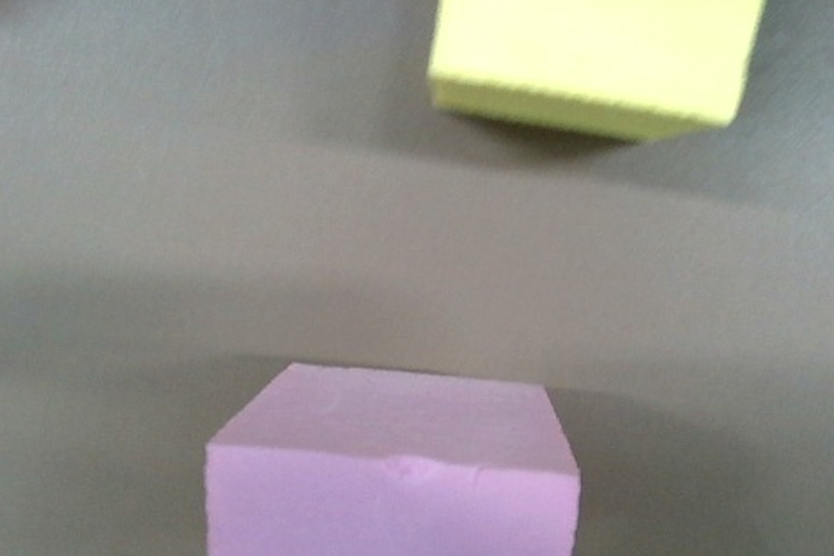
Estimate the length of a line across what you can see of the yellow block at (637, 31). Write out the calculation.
Real size ≈ 6.0 cm
Opposite edges: (434, 31), (756, 31)
Size in the image = 756 - 434 = 322 px
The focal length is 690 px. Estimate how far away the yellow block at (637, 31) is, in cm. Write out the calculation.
Depth = focal length × real size / size in the image = 690 × 6.0 / 322 = 12.9 cm
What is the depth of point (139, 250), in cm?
19.7
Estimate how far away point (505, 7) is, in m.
0.13
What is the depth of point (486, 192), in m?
0.19
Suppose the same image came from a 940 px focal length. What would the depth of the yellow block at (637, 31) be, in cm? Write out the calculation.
Depth = focal length × real size / size in the image = 940 × 6.0 / 322 = 17.5 cm
